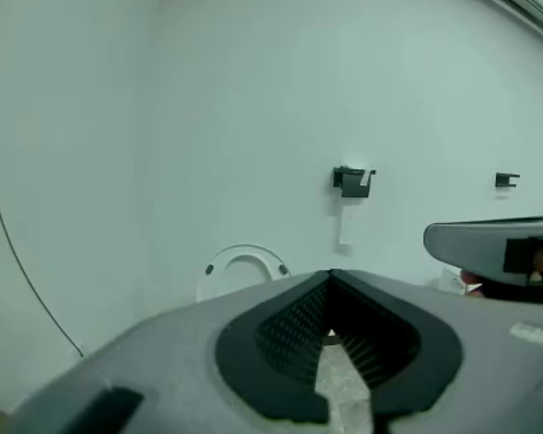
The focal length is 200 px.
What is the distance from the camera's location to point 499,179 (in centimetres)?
78.1

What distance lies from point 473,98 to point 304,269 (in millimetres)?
1437

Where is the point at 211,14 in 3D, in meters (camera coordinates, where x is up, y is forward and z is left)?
(1.043, 0.772, 0.394)

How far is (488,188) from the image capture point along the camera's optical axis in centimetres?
82.0

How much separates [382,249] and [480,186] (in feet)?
2.519

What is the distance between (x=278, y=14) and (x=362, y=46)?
0.476 meters

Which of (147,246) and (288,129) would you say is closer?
(288,129)

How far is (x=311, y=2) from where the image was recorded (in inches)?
27.03

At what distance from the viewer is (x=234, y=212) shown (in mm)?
1032

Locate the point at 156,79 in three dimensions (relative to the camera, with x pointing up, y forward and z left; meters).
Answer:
(0.685, 0.903, 0.655)

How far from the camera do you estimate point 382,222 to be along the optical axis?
0.955 meters

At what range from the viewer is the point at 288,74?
0.821 m

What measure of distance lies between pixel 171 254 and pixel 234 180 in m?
0.561

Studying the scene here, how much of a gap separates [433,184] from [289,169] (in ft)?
2.604

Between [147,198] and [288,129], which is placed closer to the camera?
[288,129]

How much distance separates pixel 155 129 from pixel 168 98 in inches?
6.83

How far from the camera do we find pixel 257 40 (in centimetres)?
79.0

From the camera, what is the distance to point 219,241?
108.1 centimetres

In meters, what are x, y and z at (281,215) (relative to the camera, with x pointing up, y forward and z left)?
(0.006, 1.008, -0.048)

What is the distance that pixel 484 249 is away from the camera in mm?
78
